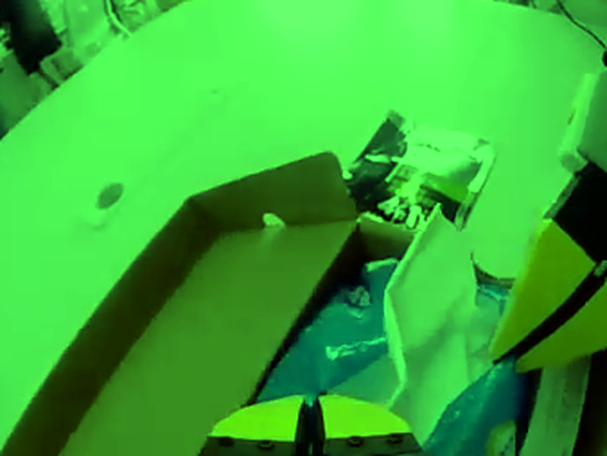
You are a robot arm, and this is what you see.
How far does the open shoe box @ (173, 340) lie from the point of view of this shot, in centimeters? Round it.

23

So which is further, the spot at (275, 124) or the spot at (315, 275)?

spot at (275, 124)

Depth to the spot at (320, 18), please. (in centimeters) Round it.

63

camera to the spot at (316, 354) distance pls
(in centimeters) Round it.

14

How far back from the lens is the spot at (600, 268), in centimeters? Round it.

9

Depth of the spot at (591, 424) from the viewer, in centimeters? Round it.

12

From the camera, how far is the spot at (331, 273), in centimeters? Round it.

19

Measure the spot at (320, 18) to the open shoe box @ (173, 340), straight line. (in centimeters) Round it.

62

